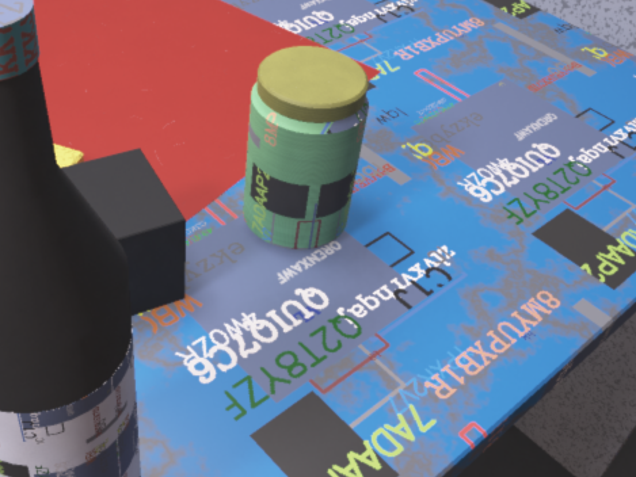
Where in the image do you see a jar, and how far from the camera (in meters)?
(304, 145), 0.519 meters

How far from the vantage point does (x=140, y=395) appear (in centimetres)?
48.8

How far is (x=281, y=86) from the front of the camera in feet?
1.681

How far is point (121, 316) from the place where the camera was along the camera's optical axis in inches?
12.05

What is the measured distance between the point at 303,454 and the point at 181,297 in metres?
0.139

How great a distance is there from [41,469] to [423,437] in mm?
243

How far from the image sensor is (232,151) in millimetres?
668

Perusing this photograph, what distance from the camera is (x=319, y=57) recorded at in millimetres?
543

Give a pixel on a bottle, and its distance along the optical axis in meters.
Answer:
[29,290], 0.269 meters

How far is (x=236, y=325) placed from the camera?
53.6 centimetres

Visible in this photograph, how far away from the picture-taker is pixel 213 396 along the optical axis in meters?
0.494

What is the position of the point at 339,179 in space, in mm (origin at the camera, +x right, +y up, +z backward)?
(15, 41, -551)

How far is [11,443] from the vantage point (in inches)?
12.41

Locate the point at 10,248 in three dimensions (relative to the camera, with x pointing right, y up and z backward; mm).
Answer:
(-103, -3, -262)

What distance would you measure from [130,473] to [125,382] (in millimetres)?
71
